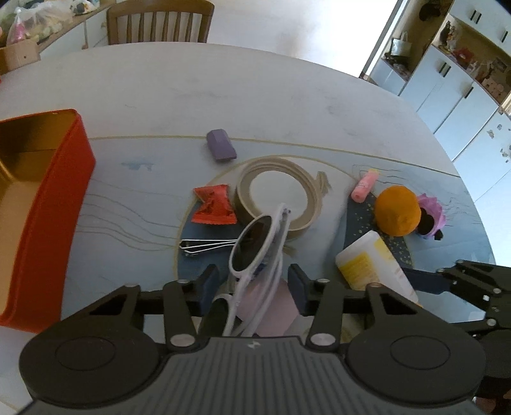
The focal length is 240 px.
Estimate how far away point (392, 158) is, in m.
0.319
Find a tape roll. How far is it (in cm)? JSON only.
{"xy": [247, 211], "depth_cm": 18.3}
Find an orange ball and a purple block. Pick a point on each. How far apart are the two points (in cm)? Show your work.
Orange ball: at (396, 206), depth ≈ 20.4 cm
Purple block: at (222, 150), depth ≈ 22.9 cm
Offset in the image plane ≈ 17.9 cm
Depth offset = 22.9 - 20.4 = 2.5 cm
Total distance = sqrt(offset in the image plane^2 + depth offset^2) = sqrt(17.9^2 + 2.5^2) = 18.1 cm
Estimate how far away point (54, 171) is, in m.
0.126
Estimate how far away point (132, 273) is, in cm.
16.1
